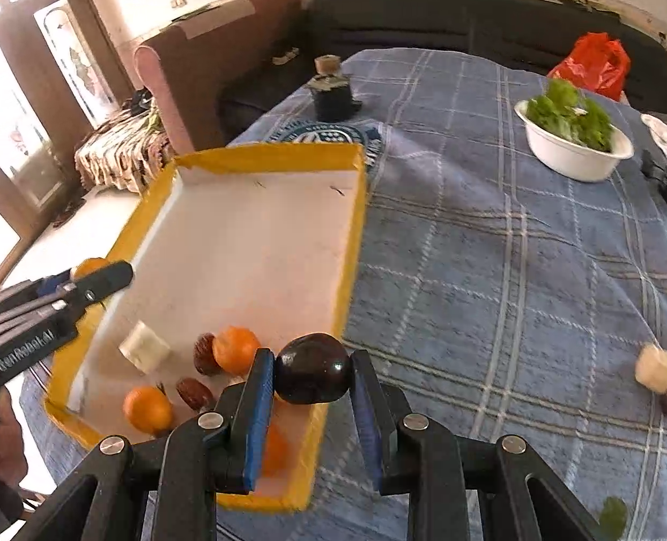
Say the depth of the spot at pixel (217, 45). [cm] 111.1 cm
Say the depth of the spot at pixel (436, 344). [cm] 22.4 cm
Say the depth of the spot at pixel (542, 279). [cm] 23.8 cm
Say the depth of the spot at pixel (216, 472). [cm] 6.3 cm
